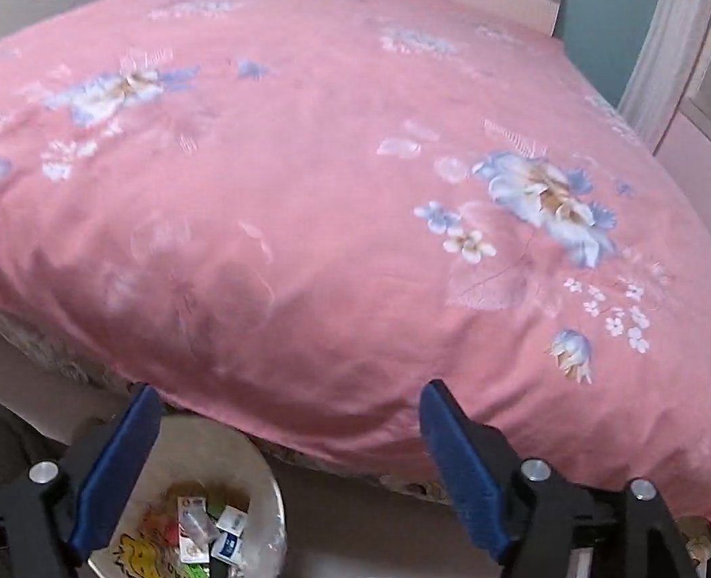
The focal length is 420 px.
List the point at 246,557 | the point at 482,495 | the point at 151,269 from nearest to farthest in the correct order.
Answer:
the point at 482,495 → the point at 151,269 → the point at 246,557

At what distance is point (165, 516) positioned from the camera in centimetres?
56.6

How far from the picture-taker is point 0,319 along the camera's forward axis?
0.38 metres

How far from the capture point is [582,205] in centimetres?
49.5

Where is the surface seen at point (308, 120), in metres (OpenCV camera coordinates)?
(-0.053, -0.207, 0.478)

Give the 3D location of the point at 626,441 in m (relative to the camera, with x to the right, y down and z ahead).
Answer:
(0.257, 0.137, 0.303)

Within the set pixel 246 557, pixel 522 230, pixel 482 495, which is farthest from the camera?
pixel 246 557

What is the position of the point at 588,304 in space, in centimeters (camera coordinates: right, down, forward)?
(23.4, 1.5, 36.5)

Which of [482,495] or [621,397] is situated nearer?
[482,495]

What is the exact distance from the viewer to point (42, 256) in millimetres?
299

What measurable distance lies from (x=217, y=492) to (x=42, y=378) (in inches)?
17.73

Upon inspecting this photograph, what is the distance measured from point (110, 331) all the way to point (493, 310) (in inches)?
13.06

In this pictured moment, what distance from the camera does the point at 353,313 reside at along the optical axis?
309mm

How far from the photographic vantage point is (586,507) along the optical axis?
2.87 inches

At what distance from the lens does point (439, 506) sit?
2.310 ft

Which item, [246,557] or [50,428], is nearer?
[246,557]

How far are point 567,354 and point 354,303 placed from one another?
189 mm

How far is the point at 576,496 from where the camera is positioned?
0.245 feet

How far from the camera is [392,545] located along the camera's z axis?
0.64m

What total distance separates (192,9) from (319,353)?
3.510 feet

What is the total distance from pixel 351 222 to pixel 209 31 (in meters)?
0.67

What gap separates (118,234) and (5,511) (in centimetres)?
30.5

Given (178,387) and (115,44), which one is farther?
(115,44)
